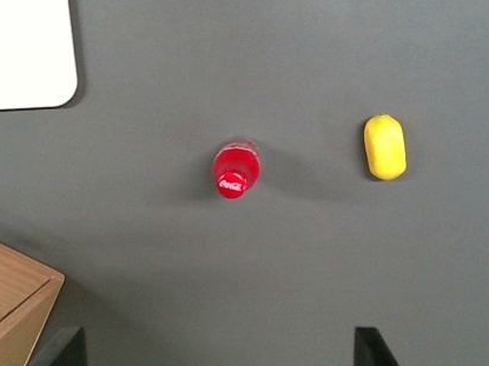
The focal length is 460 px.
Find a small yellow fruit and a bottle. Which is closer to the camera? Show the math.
Small yellow fruit: at (383, 132), depth ≈ 55.8 cm
Bottle: at (236, 167), depth ≈ 47.2 cm
Compare the depths: 47.2 < 55.8
Closer: bottle
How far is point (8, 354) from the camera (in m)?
0.56
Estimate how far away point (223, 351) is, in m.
0.67
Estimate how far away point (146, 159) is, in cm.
61.1
